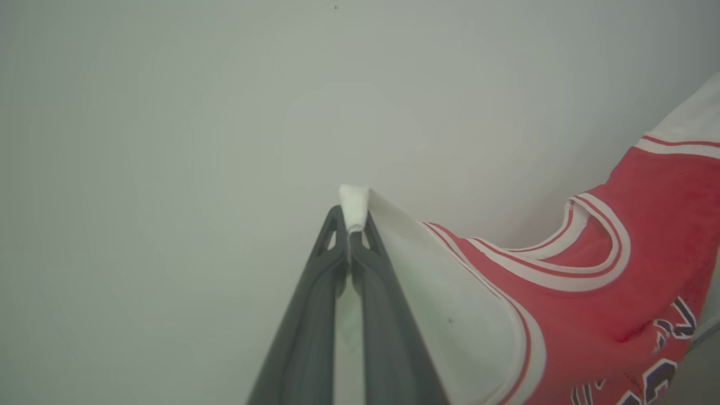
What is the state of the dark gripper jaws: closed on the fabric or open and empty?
Closed on the fabric

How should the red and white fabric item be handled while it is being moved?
Keep a firm grip on the fabric and move it slowly so that it neither slips nor snags.

how far is it the surface at (411, 133) to the plain pale wall at pixel (225, 112)
20.0 cm

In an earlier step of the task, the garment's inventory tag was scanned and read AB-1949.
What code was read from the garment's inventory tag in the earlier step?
The code read from the inventory tag was AB-1949.

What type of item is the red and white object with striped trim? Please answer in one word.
Shirt

